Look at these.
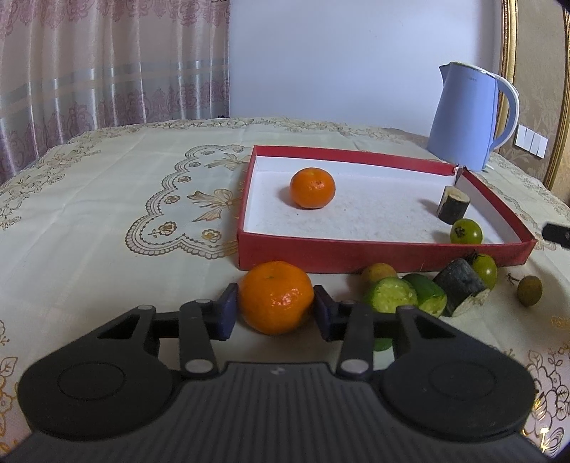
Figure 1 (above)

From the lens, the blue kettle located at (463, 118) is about 427 millimeters away.
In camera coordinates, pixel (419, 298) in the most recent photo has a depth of 144 millimeters.
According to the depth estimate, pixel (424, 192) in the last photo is 324 millimeters from the camera.
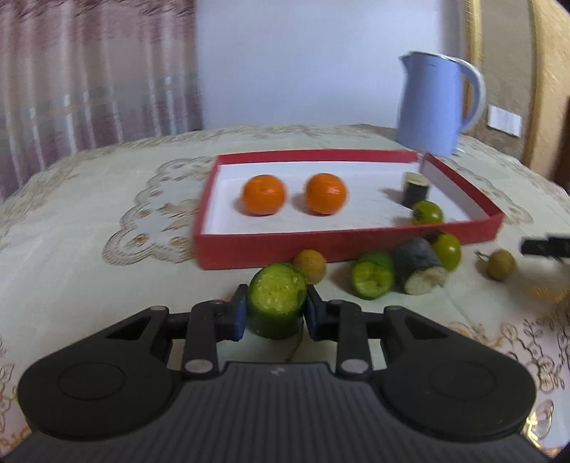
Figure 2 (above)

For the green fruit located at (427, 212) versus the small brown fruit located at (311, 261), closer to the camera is the small brown fruit.
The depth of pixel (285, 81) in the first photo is 1121 millimeters.
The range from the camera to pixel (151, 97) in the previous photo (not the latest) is 836 millimeters.
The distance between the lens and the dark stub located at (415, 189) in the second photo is 275 millimeters.
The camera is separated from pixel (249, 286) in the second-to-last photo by 134 millimeters.
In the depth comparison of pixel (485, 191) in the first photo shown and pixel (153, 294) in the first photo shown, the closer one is pixel (153, 294) in the first photo shown.
